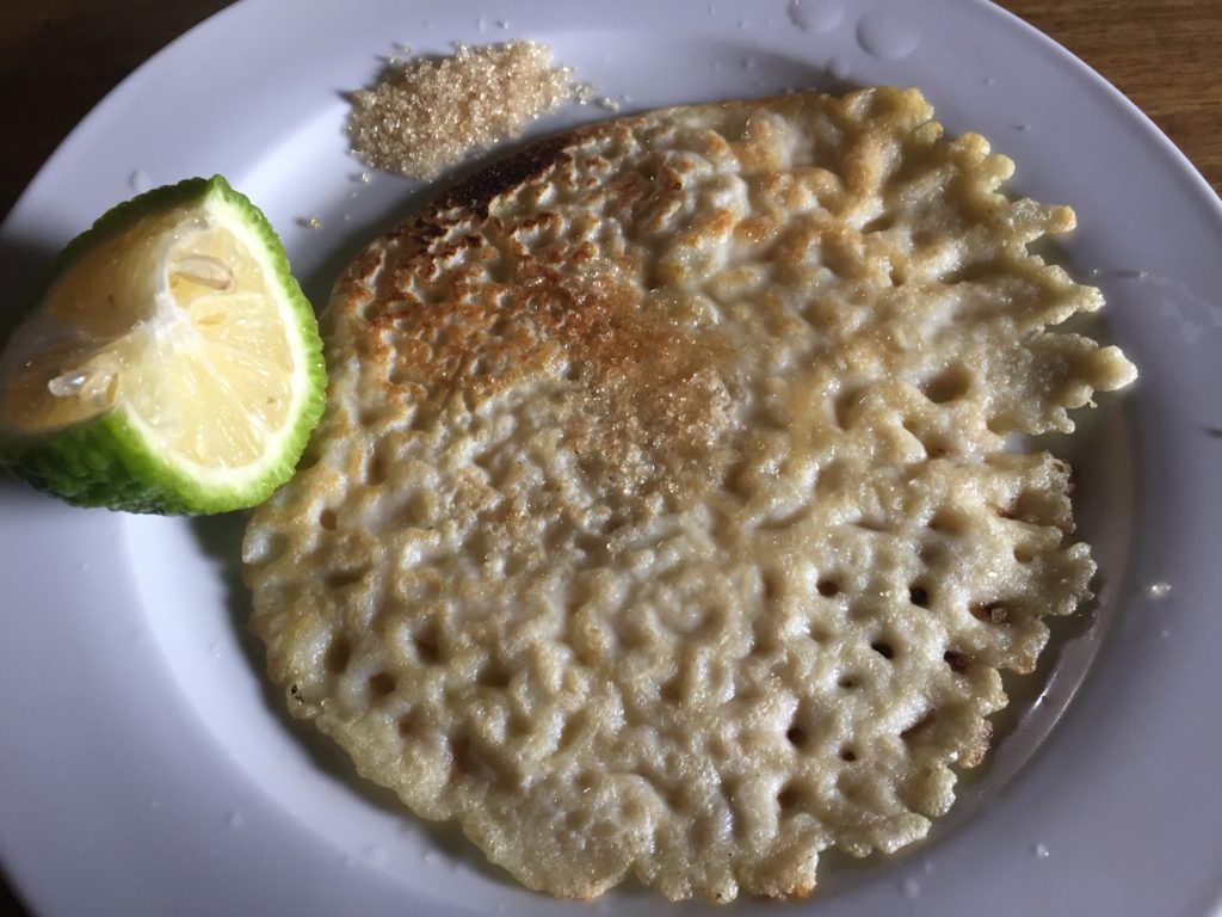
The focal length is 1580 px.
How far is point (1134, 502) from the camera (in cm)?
25.9
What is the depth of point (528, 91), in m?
0.293
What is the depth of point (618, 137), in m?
0.286
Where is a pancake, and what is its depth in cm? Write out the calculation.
Position in the image: (684, 492)
Edges: (360, 767), (1045, 204)
Size in the image = √((1045 - 360)² + (767 - 204)²) = 887 px
True size ≈ 14.3 cm
Distance from the camera = focal length × true size / size in the image = 1580 × 14.3 / 887 = 25.5 cm
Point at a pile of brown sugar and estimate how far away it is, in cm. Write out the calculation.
Position in the image: (455, 105)
Edges: (350, 137), (572, 71)
Size in the image = √((572 - 350)² + (137 - 71)²) = 232 px
True size ≈ 4.3 cm
Distance from the camera = focal length × true size / size in the image = 1580 × 4.3 / 232 = 29.3 cm
